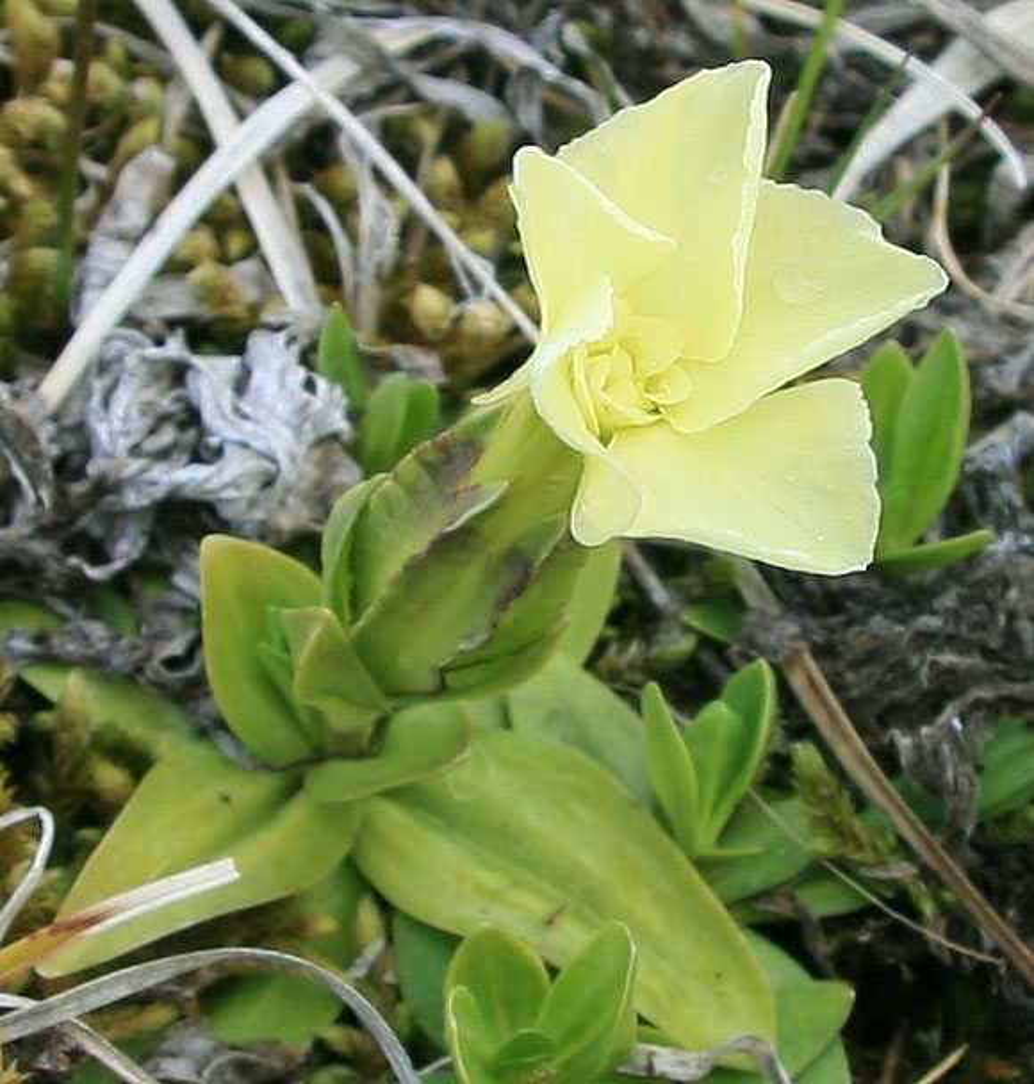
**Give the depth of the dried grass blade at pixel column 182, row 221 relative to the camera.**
8 inches

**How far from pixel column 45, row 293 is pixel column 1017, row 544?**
3 inches

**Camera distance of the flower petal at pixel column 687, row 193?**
6 inches

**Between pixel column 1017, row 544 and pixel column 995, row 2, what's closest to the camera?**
pixel column 1017, row 544

